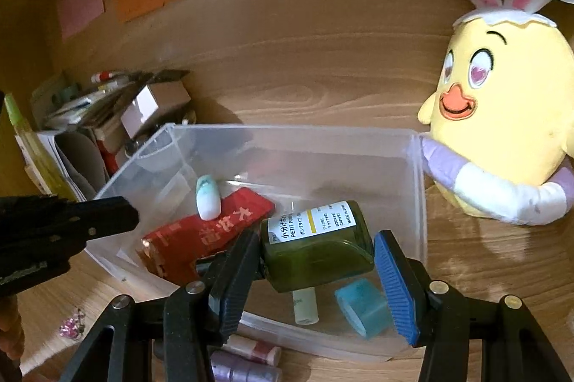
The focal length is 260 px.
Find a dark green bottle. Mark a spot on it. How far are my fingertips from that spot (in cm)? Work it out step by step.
Where the fingertips would meet: pixel (316, 243), depth ≈ 12.9 cm
Dark green bottle: pixel (313, 247), depth ≈ 11.3 cm
Forward = object depth − fingertip depth = 11.3 − 12.9 = -1.6 cm
Right of the fingertips ≈ -0.1 cm
Down from the fingertips ≈ -0.3 cm
Straight-line distance = √(forward² + right² + down²) = √((-1.6)² + (-0.1)² + (-0.3)²) = 1.6 cm
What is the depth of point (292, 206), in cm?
24.9
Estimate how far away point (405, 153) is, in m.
0.209
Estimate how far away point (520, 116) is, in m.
0.127
